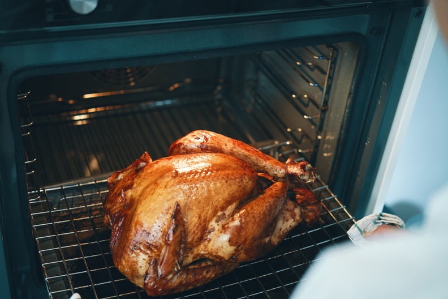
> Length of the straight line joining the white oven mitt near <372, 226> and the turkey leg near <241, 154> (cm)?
24.5 centimeters
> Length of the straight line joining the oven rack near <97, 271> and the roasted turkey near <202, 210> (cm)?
17.9 centimeters
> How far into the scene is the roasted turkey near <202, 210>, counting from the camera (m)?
0.997 meters
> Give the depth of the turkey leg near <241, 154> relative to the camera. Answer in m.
1.092 meters
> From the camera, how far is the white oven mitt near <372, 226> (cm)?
118.2 centimeters
